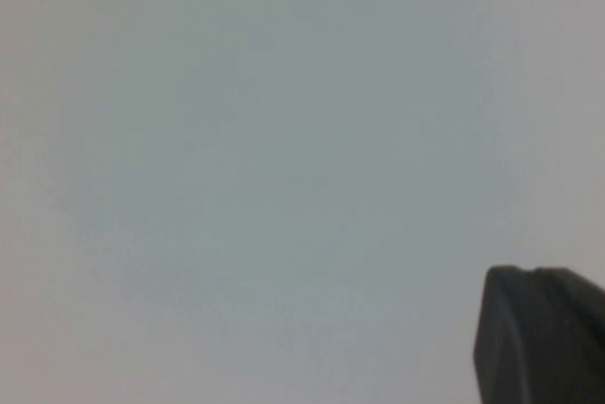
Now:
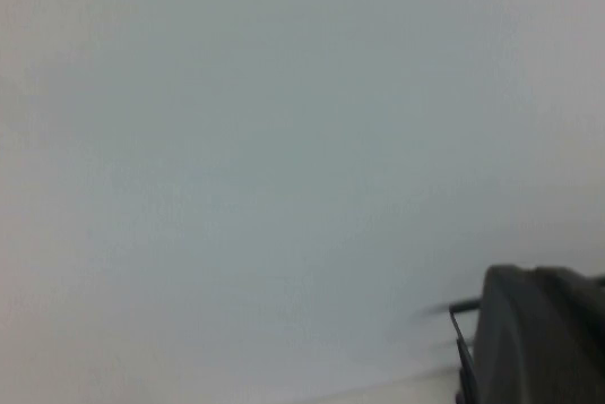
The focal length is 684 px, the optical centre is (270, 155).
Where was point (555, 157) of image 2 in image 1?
hidden
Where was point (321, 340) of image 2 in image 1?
out of view
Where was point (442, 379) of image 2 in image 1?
out of view
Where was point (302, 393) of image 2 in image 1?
out of view
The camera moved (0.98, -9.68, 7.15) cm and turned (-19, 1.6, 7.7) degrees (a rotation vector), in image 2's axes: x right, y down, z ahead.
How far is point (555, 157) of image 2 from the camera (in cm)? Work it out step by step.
Same point in image 1: hidden, so can't triangulate
Depth ≈ 50.3 cm
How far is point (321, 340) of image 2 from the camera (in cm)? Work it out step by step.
Same point in image 1: out of view, so can't triangulate
Depth ≈ 62.2 cm
